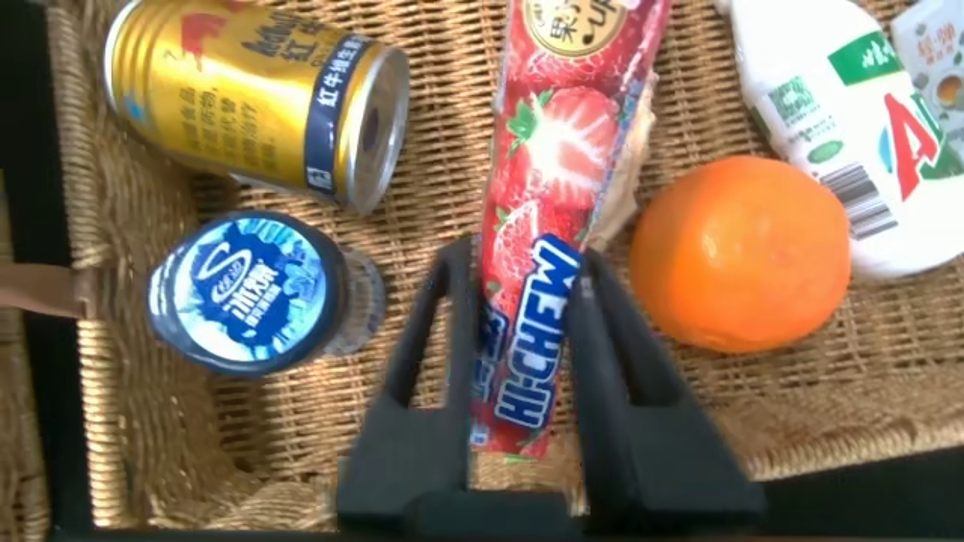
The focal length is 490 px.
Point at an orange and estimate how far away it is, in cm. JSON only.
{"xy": [741, 241], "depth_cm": 15.5}
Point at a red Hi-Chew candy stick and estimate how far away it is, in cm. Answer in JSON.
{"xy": [591, 107], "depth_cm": 9.2}
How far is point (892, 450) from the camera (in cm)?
15.6
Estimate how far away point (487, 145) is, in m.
0.229
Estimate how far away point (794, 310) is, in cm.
15.7
